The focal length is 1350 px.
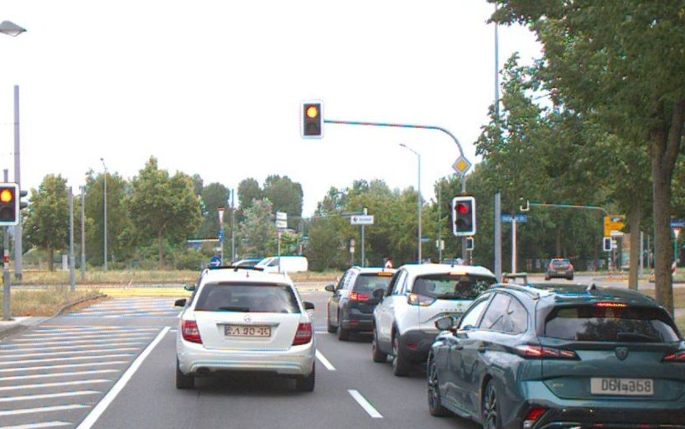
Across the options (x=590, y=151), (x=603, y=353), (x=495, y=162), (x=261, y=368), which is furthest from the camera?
(x=590, y=151)

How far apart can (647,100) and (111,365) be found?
875 cm

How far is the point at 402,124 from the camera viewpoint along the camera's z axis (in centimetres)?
3654

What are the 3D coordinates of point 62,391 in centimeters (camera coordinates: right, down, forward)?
(-341, 204, 1623)

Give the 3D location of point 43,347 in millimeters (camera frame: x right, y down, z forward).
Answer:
(-5288, 2241, 23609)

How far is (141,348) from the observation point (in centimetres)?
2406

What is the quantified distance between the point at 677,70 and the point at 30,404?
8.32 meters

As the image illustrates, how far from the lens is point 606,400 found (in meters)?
11.3

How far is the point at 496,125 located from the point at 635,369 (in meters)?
17.9

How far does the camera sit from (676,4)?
59.0ft

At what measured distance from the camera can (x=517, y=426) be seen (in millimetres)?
11542

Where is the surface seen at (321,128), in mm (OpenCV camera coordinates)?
(-566, -2176, 36311)

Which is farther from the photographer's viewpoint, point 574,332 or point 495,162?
point 495,162

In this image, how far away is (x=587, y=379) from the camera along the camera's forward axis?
11.4m

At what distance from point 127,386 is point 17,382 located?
1.51m

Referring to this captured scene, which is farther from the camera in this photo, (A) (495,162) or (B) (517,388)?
(A) (495,162)

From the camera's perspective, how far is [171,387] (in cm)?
1715

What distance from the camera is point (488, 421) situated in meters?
12.3

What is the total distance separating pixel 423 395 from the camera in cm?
1684

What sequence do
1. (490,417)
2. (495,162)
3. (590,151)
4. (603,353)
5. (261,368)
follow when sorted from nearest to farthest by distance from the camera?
(603,353) → (490,417) → (261,368) → (495,162) → (590,151)

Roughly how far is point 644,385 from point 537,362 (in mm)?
919

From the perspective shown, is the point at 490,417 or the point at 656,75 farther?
the point at 656,75

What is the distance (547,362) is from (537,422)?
0.51 metres
